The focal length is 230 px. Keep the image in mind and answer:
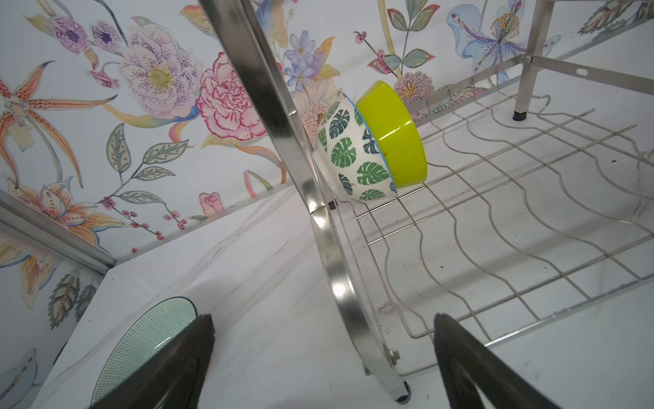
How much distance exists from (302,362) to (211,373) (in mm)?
111

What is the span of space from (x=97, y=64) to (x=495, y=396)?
50.9 cm

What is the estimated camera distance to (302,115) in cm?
42.6

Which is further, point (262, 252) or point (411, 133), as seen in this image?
point (262, 252)

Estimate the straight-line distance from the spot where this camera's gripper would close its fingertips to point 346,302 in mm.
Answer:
24

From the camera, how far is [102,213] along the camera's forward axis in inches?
17.85

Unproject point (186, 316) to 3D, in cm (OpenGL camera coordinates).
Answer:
(-15.9, -12.6, -26.5)

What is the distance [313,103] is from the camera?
0.418m

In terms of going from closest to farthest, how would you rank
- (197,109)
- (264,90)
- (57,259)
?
(264,90) < (197,109) < (57,259)

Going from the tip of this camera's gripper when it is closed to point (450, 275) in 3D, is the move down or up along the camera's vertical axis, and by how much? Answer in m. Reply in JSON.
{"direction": "down", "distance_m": 0.023}

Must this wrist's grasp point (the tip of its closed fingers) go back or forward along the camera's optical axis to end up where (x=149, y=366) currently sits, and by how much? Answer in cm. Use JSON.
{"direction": "back", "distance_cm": 2.7}

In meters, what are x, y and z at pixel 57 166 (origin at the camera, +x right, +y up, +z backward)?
(-0.452, 0.051, -0.389)

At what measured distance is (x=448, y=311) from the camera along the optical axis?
0.711 ft

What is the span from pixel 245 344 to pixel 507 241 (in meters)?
0.302

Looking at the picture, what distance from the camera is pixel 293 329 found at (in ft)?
0.846

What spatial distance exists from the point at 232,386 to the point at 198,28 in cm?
42.9

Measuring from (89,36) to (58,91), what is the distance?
95mm

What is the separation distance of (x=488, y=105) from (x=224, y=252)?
0.503 metres

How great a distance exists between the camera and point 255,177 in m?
0.477

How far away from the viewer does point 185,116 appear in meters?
0.389

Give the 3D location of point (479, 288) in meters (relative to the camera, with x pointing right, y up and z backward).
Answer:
(0.150, -0.080, -0.220)

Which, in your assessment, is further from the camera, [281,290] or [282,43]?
[282,43]

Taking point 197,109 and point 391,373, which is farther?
point 197,109

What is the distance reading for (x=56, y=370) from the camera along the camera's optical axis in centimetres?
34.1

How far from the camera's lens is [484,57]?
435 mm

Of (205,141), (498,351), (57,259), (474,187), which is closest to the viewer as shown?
(498,351)

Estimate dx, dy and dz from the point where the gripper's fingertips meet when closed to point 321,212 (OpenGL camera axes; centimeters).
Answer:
(-0.1, 4.4, -4.4)
